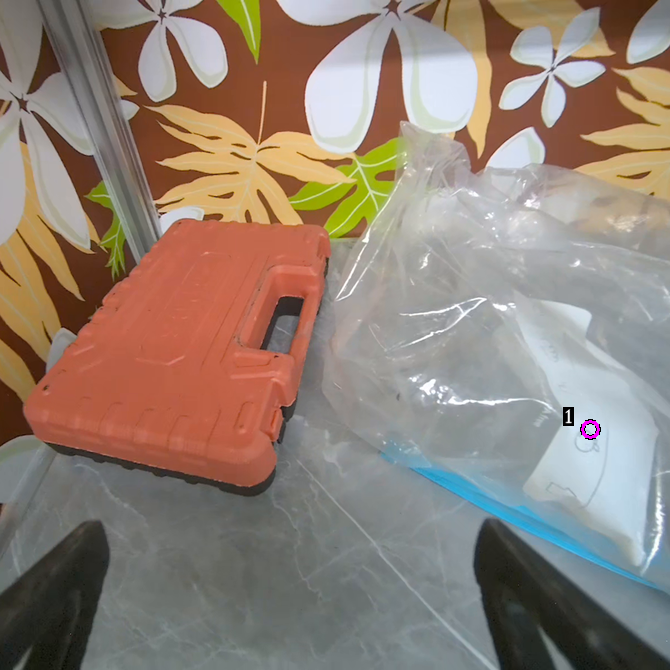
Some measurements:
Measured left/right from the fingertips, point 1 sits 5 in right.
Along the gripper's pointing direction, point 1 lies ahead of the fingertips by 3 in.
